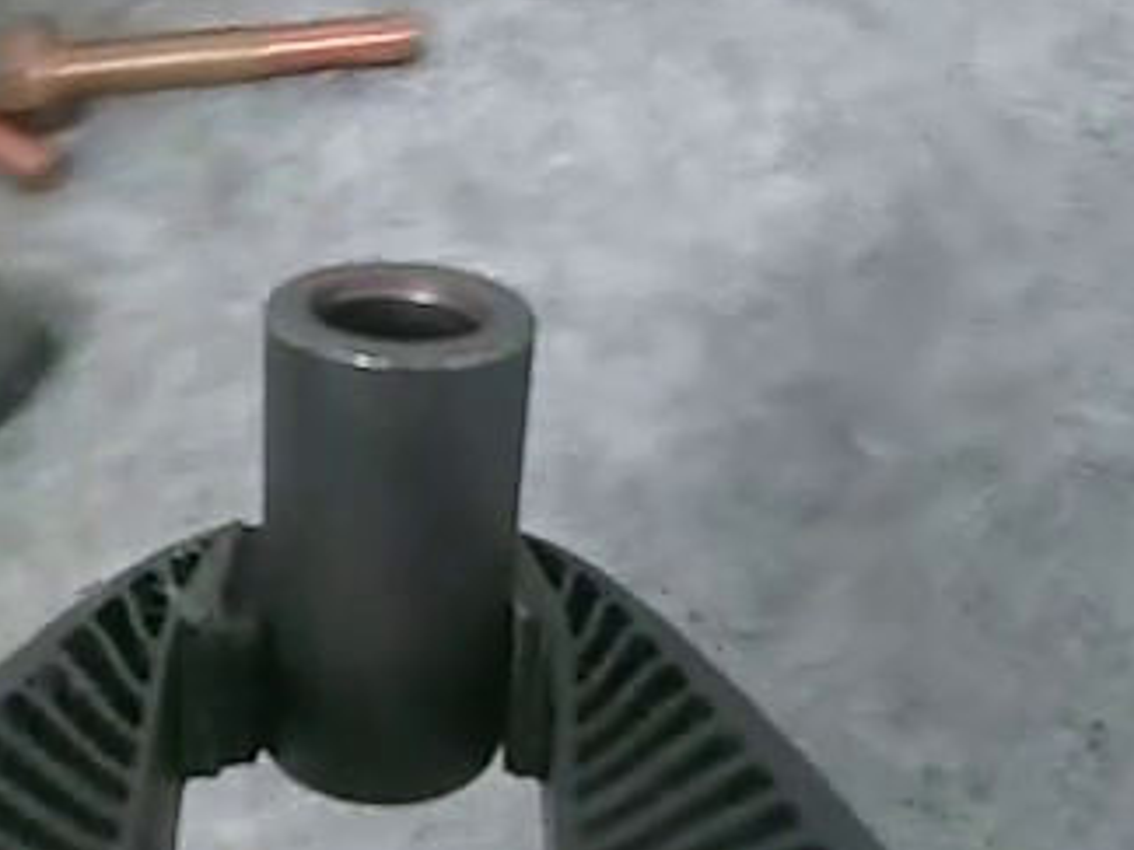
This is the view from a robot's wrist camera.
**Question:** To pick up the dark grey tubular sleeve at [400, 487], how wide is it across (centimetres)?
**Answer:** 2.0

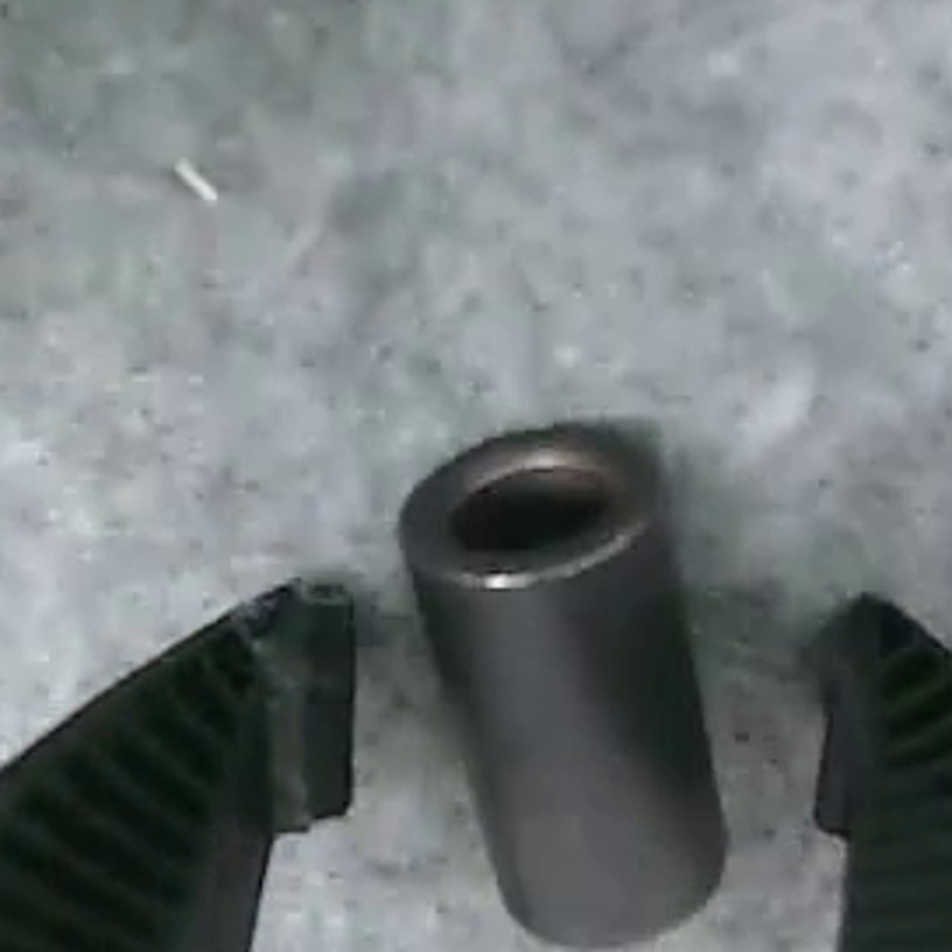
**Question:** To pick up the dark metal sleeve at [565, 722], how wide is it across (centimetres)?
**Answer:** 1.8

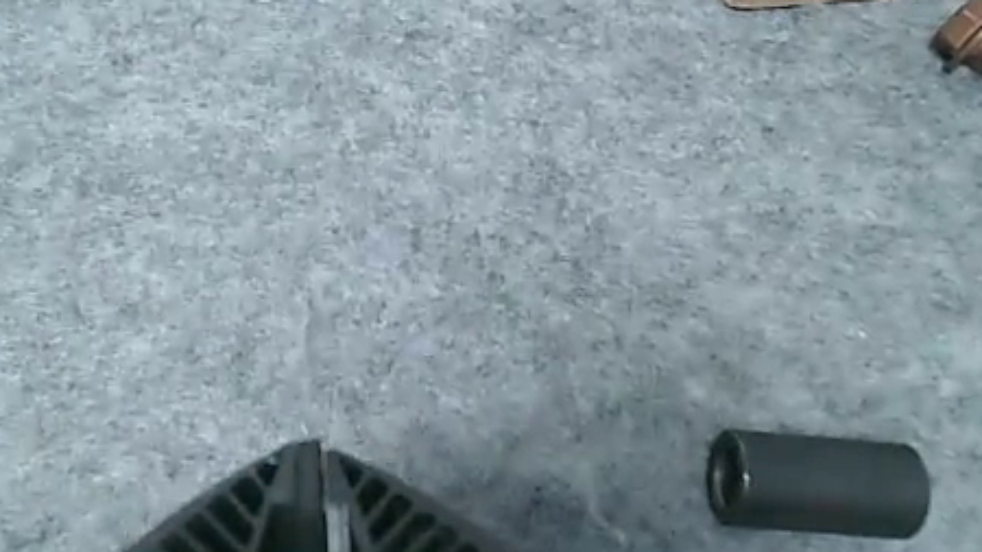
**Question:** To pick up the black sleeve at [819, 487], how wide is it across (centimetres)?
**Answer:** 1.7

